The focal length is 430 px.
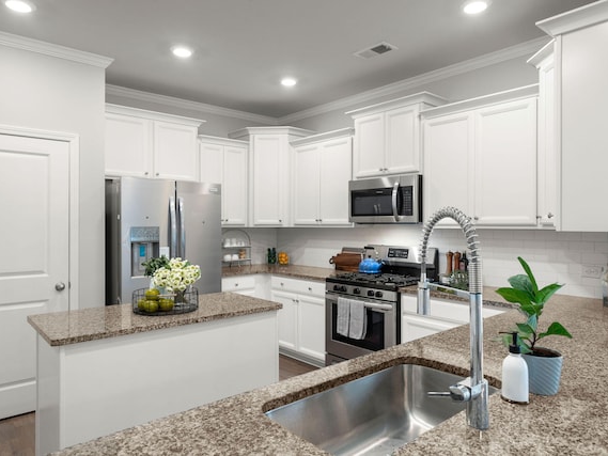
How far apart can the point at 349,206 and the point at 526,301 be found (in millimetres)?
3017

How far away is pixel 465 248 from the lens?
3.61 m

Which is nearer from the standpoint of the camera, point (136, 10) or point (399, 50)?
point (136, 10)

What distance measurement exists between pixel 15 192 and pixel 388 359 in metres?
3.03

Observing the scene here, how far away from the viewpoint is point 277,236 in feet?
18.4

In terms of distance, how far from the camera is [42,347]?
82.2 inches

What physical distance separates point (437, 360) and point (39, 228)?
3.09 m

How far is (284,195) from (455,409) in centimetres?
371

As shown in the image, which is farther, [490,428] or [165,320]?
[165,320]

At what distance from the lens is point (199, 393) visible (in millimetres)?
2258

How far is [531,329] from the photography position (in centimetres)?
117

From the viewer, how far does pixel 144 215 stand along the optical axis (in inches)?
141

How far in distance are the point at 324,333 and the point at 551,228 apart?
212 cm

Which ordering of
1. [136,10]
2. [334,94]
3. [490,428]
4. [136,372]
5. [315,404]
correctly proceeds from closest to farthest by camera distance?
[490,428] → [315,404] → [136,372] → [136,10] → [334,94]

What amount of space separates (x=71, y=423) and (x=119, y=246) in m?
1.84

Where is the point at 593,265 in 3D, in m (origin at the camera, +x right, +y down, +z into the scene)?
(2.02, 0.26, 3.02)

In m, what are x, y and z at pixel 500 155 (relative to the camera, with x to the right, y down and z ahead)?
(1.43, -0.53, 3.14)

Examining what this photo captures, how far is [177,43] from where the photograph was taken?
3.31 meters

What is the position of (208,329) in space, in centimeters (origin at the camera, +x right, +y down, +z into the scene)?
(-50, 54, 229)

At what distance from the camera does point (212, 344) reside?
2.30 meters

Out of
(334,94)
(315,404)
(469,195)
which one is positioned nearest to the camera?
(315,404)

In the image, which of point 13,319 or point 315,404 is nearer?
point 315,404

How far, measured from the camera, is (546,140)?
9.43 feet
